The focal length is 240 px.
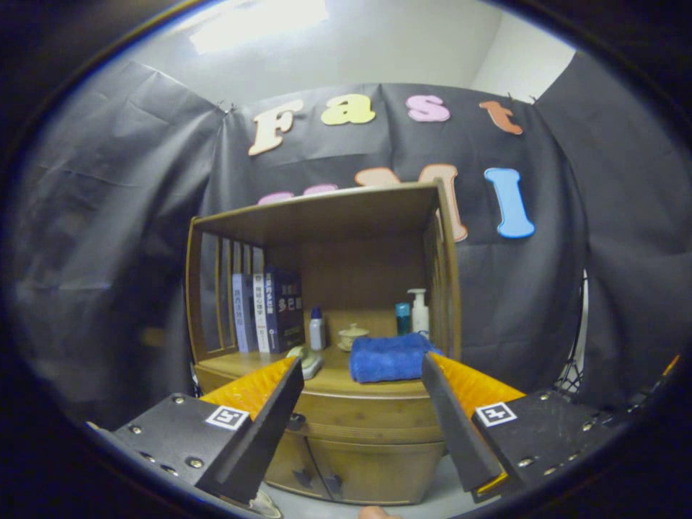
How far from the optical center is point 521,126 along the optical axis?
71.5 cm

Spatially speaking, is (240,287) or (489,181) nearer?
(240,287)

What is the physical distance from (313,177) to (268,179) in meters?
0.207

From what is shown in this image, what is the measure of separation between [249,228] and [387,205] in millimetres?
367

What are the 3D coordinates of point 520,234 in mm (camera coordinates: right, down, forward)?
(617, -111, 674)

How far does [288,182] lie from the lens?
895mm

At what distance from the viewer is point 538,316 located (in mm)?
607

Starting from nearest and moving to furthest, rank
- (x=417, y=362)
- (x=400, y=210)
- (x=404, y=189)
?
(x=417, y=362), (x=404, y=189), (x=400, y=210)

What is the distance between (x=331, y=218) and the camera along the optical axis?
1.847 feet

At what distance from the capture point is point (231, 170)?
95.4cm

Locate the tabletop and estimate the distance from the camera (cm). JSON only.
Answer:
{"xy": [331, 378], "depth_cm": 41.2}

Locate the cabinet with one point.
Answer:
(360,461)

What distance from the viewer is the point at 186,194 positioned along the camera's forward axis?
78.1 centimetres

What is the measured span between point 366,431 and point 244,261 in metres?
0.635

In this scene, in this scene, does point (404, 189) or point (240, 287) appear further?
point (240, 287)

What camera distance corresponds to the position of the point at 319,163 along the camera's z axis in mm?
880

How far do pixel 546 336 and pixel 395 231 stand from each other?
716 mm

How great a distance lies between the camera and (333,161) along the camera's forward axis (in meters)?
0.869

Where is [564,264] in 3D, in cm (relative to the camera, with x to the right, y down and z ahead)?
(81.4, 0.7, 60.3)
